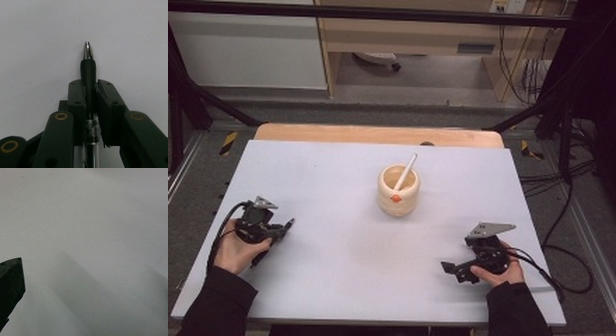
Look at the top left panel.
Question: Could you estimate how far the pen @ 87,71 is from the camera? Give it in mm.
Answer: Its depth is about 91 mm.

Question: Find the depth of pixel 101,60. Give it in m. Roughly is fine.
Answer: The camera is 0.12 m from pixel 101,60.

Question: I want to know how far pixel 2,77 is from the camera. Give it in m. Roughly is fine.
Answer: About 0.11 m from the camera.

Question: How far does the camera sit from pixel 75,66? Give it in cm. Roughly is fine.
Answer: 12 cm or so.

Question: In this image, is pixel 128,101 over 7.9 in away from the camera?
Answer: Nope

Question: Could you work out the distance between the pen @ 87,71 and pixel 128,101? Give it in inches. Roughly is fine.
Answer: 2 in

